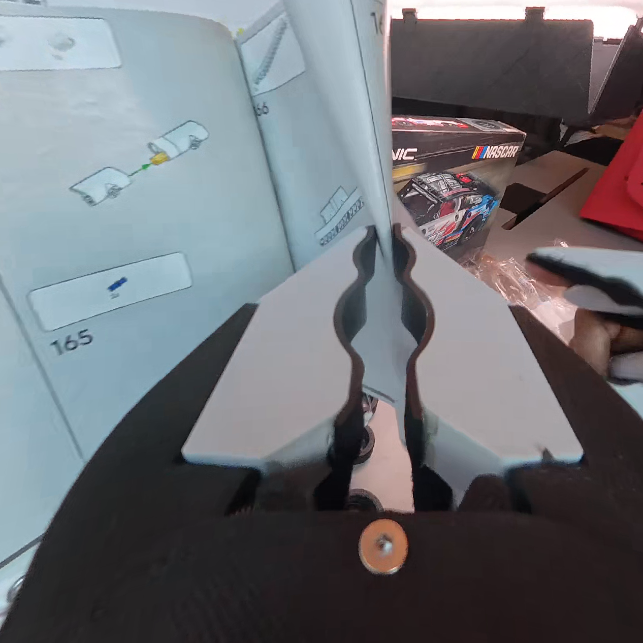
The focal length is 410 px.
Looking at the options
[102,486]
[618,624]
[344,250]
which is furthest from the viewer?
[344,250]

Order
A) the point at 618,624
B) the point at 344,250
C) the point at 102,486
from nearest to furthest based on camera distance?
the point at 618,624 → the point at 102,486 → the point at 344,250

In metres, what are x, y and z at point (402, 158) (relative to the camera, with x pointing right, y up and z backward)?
(0.097, 0.197, -0.455)

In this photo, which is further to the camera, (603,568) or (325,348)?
(325,348)

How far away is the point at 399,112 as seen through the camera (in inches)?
18.97

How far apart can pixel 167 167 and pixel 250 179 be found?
0.041 meters

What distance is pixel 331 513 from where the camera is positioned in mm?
58

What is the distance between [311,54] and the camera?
0.401 ft

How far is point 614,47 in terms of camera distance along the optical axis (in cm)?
25.2

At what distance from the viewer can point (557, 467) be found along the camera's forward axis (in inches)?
2.44

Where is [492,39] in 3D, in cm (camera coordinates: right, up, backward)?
(14.5, 24.2, -29.9)

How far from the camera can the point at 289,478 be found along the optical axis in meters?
0.071

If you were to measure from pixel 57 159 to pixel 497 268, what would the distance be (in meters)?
0.579

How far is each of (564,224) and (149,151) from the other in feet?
3.131

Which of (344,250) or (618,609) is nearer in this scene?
(618,609)

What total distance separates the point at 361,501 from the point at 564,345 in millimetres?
325

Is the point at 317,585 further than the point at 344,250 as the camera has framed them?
No

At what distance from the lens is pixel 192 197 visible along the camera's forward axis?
19.3 cm

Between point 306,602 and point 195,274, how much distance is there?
17.4cm

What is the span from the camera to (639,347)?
7.39 inches

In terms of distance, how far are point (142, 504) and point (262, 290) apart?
16.9cm

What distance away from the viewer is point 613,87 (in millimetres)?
278

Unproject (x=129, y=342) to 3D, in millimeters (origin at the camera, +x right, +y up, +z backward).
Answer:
(-80, -6, -194)
